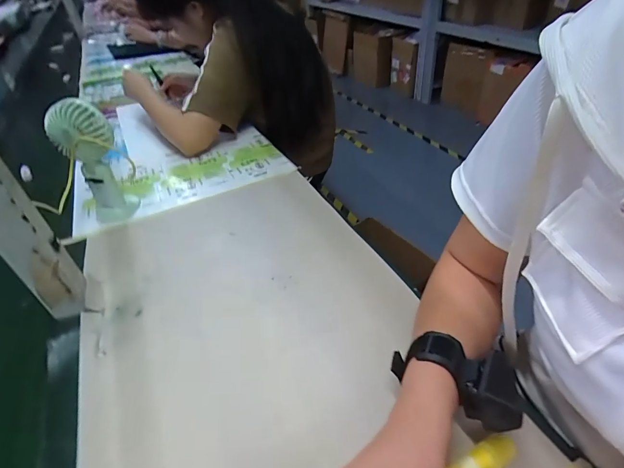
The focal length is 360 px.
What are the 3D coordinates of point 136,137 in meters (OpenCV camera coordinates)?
(-0.417, -0.229, 0.858)

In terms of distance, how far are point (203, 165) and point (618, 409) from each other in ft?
2.260

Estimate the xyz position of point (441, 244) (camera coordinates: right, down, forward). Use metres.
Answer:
(0.691, 0.058, 1.936)

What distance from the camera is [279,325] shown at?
419mm

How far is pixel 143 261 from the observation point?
50.9cm

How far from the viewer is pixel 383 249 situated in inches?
44.30

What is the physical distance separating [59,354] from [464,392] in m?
0.413

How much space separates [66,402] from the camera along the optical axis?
362mm

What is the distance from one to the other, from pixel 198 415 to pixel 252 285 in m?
0.166

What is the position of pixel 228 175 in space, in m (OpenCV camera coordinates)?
(-0.159, -0.113, 0.691)

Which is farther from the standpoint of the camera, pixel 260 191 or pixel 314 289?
pixel 260 191

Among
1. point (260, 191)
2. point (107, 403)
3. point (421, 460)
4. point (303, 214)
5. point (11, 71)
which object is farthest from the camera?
point (11, 71)

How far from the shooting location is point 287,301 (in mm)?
445

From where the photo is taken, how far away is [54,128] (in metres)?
0.496

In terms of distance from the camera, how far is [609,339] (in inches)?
8.28

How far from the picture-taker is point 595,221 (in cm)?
21.5

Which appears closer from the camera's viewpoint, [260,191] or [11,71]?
[260,191]

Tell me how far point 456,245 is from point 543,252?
0.138 m

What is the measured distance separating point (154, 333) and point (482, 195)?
37.9 centimetres

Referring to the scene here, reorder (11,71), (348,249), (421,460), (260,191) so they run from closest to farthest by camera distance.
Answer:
(421,460) < (348,249) < (260,191) < (11,71)

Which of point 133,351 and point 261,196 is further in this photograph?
point 261,196

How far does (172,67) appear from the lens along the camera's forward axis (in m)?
1.348

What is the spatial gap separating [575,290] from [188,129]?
748 millimetres
